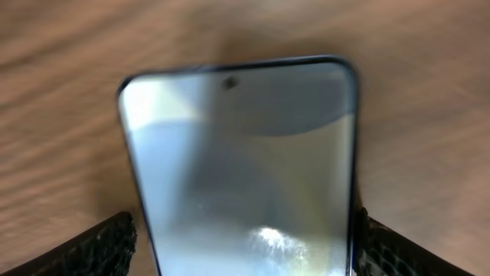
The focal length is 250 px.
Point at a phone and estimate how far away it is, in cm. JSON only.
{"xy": [240, 129], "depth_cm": 8.5}
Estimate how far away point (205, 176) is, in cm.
9.1
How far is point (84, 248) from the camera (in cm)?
6.8
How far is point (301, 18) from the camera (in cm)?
7.7
